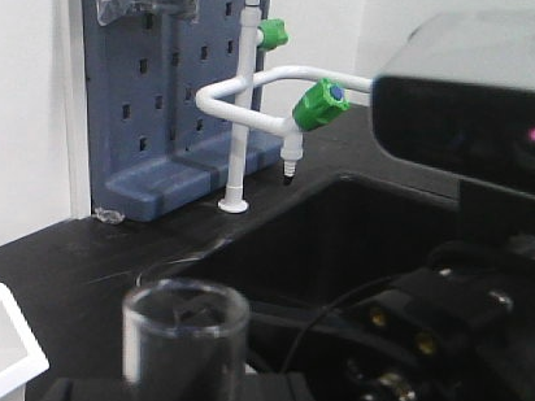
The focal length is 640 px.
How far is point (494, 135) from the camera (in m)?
0.15
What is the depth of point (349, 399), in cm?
19.9
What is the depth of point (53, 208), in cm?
87.9
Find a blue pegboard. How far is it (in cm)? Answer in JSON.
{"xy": [157, 149], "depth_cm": 96.7}
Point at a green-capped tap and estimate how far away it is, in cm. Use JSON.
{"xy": [321, 103], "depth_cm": 65.3}
